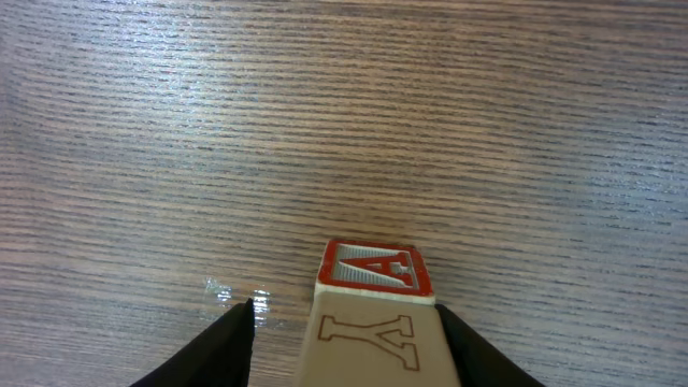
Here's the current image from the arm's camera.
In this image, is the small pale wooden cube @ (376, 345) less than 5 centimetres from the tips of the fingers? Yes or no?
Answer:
Yes
